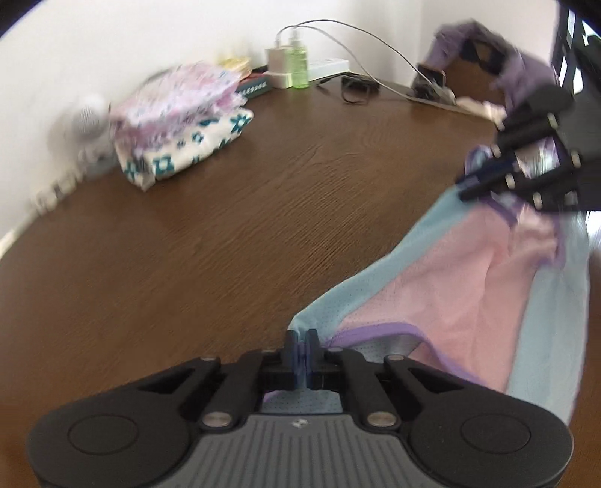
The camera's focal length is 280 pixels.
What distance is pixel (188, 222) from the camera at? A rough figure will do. That's 24cm.
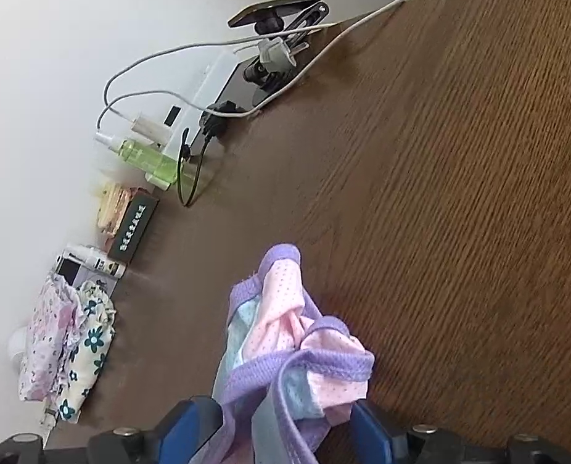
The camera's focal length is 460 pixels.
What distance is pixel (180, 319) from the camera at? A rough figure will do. That's 36cm.
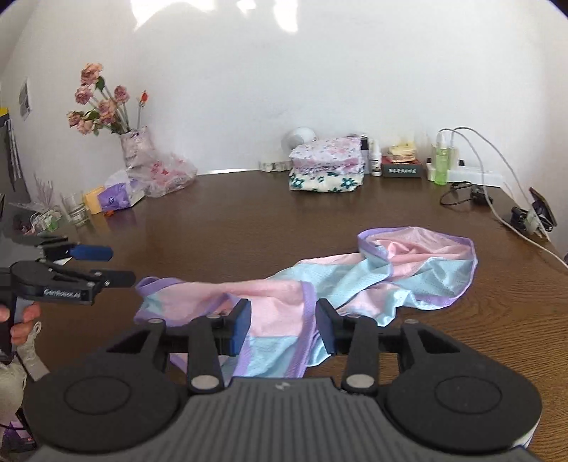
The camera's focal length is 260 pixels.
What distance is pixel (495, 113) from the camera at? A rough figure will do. That's 50cm.
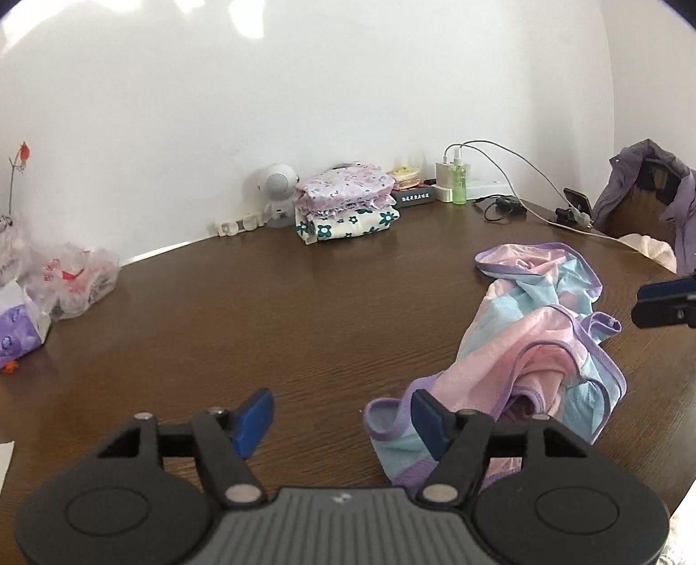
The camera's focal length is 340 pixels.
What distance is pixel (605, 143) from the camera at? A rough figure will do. That's 93cm.
